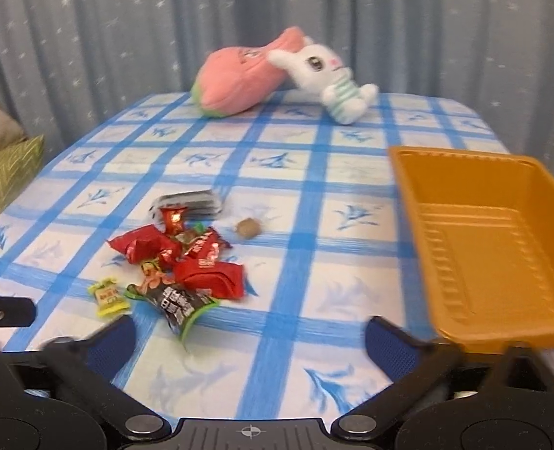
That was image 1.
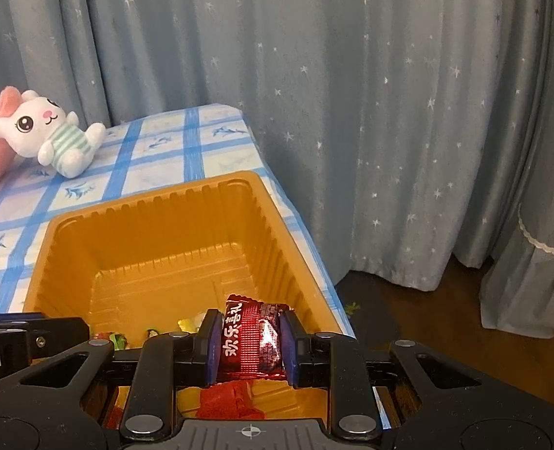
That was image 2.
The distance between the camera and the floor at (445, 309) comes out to 117.6 centimetres.
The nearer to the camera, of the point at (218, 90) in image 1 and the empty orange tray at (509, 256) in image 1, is the empty orange tray at (509, 256) in image 1.
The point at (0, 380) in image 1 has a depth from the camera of 5.5 centimetres.
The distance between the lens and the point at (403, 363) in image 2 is 8.0 centimetres.
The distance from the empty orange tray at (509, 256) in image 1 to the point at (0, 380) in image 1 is 41.9 centimetres.
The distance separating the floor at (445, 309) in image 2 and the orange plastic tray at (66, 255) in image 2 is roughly 121.6 centimetres.
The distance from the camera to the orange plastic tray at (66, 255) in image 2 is 29.8 centimetres.
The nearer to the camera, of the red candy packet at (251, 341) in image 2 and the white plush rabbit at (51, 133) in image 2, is the red candy packet.
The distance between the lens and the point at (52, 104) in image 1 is 101.4 centimetres.
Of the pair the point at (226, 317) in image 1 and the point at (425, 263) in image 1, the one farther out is the point at (226, 317) in image 1.
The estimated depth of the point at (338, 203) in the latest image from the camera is 104.8 centimetres.
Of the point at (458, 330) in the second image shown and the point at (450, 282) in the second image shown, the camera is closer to the point at (458, 330) in the second image shown.
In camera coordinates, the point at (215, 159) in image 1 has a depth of 52.6 centimetres.
